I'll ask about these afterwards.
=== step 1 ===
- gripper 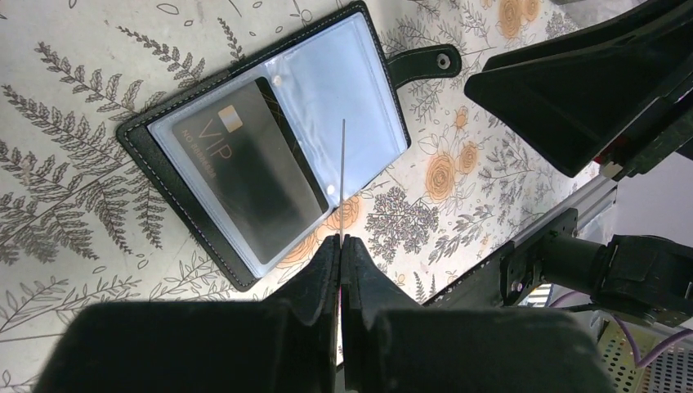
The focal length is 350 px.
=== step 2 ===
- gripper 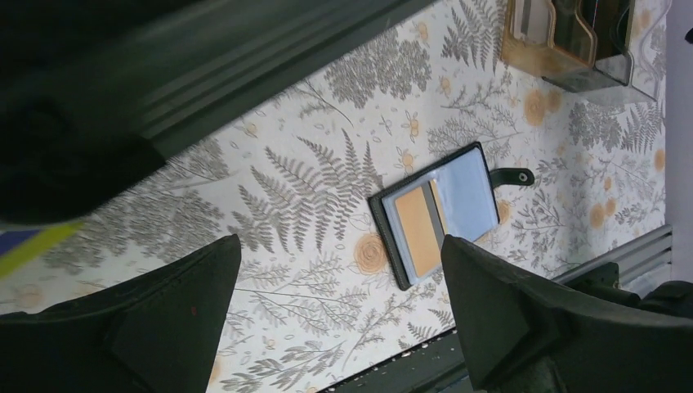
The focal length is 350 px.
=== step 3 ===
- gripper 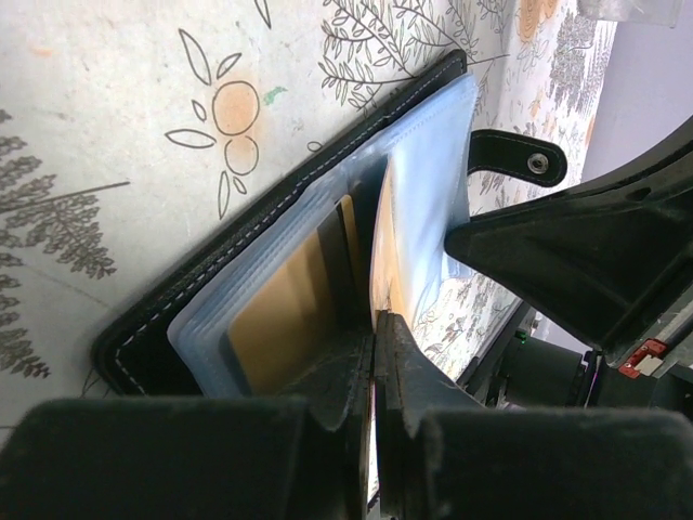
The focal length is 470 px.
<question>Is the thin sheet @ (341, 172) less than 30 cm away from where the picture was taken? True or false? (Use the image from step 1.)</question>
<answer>True.</answer>
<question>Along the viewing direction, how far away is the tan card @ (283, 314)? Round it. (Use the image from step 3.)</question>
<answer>12 cm.</answer>
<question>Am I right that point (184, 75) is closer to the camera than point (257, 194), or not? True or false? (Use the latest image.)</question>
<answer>True.</answer>
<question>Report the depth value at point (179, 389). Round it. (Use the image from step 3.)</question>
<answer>10 cm.</answer>
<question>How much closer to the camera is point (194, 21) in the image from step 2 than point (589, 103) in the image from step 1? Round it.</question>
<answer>9 cm.</answer>
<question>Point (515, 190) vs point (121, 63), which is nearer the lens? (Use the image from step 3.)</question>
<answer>Point (121, 63).</answer>
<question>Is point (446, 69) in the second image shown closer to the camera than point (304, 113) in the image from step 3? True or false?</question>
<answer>False.</answer>
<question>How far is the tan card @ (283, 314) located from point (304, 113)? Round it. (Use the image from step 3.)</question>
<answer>5 cm.</answer>
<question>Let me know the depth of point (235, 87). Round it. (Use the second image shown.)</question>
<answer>11 cm.</answer>
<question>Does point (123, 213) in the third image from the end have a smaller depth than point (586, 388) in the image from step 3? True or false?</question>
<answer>True.</answer>
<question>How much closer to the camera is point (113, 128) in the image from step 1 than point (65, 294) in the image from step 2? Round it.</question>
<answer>8 cm.</answer>
